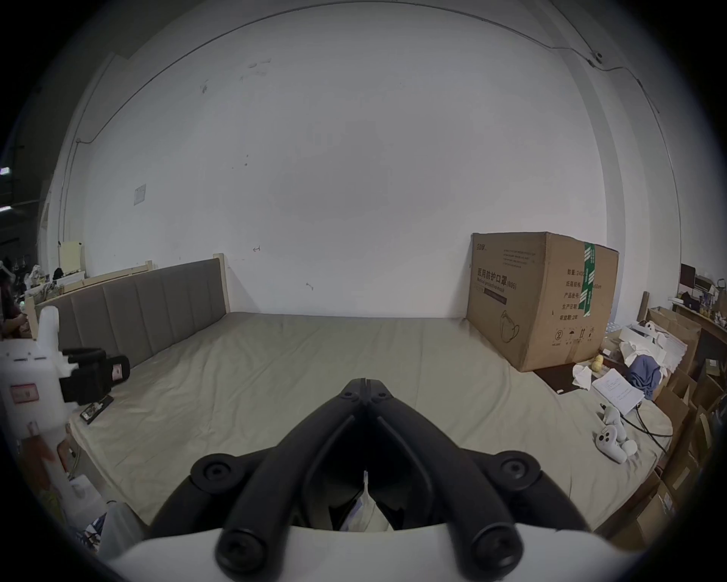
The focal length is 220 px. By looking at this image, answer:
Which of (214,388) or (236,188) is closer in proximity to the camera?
(214,388)

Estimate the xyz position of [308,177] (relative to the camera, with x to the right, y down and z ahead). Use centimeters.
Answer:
(-30.2, -63.3, 106.4)

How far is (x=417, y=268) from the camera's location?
1.150 m

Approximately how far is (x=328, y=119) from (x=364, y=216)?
2.094 ft

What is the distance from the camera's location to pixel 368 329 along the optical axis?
1020 mm

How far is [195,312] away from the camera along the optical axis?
3.016 feet

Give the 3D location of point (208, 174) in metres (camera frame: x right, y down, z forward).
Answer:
(-1.042, -0.784, 1.065)

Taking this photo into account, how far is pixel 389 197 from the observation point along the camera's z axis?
107.4cm

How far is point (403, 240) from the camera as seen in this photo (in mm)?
1122

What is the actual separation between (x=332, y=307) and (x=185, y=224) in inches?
48.26

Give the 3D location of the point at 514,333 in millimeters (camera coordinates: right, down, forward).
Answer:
(576, 159, 684)

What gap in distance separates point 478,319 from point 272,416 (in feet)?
3.335

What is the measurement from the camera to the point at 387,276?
1.168 m

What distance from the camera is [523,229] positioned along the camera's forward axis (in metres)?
1.057

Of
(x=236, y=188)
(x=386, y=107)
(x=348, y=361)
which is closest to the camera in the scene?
(x=348, y=361)

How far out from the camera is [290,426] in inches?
16.62

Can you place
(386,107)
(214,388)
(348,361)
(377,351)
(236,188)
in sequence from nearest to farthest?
(214,388)
(348,361)
(377,351)
(386,107)
(236,188)

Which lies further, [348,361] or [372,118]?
[372,118]

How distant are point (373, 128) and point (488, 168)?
699 mm

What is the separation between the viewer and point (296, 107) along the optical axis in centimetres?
95.7

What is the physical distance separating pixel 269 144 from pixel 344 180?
1.791 feet

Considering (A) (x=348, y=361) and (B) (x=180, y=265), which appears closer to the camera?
(A) (x=348, y=361)

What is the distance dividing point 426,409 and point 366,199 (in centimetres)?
100.1
